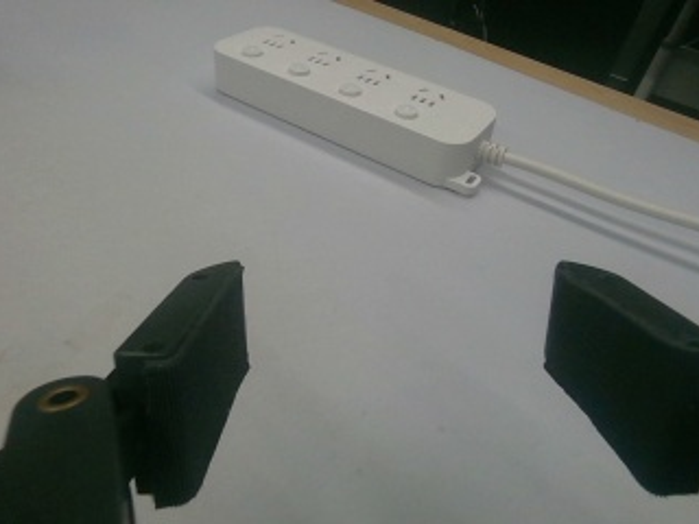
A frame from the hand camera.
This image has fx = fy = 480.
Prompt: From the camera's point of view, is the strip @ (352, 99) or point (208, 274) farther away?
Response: The strip @ (352, 99) is the more distant one.

